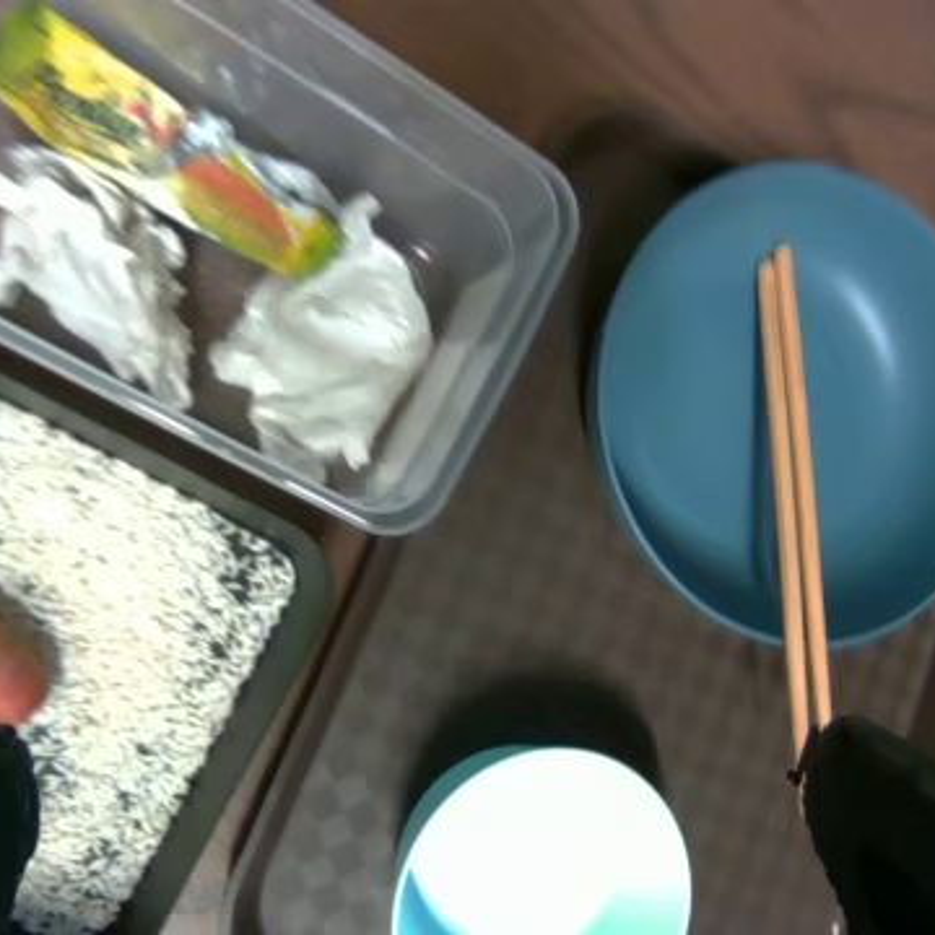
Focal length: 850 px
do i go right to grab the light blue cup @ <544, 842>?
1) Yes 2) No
1
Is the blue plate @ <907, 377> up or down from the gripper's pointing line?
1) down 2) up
1
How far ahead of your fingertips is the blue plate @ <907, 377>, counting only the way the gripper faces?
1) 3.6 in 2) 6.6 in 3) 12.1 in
3
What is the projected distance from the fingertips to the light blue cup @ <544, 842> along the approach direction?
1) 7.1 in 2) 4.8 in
1
